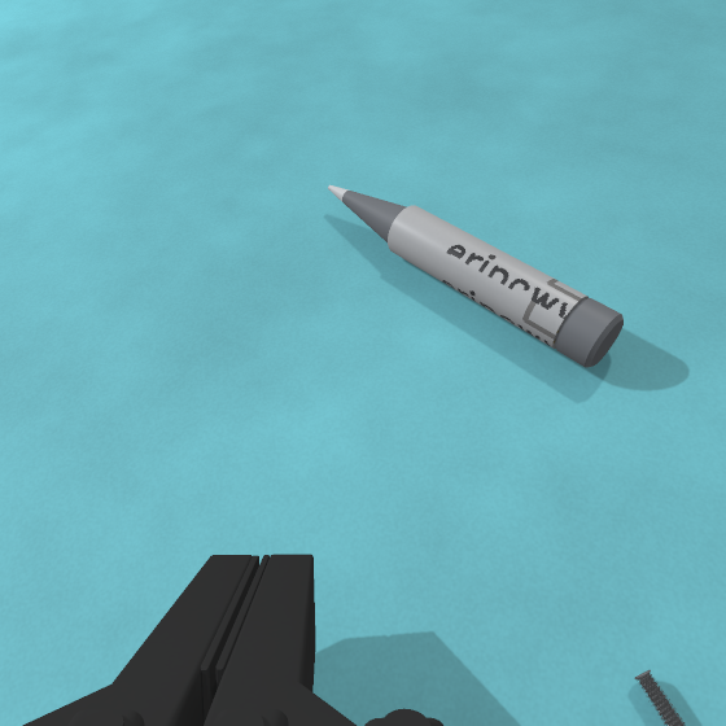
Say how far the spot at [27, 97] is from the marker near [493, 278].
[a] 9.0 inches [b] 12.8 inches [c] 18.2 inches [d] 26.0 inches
[a]
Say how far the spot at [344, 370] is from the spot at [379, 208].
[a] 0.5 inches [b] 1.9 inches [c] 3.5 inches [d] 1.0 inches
[b]
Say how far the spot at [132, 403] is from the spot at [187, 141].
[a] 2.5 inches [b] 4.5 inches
[b]
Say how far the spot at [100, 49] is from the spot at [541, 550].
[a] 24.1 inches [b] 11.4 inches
[b]
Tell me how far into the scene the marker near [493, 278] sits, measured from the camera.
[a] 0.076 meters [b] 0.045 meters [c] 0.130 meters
[c]
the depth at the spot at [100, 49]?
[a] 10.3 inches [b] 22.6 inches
[a]
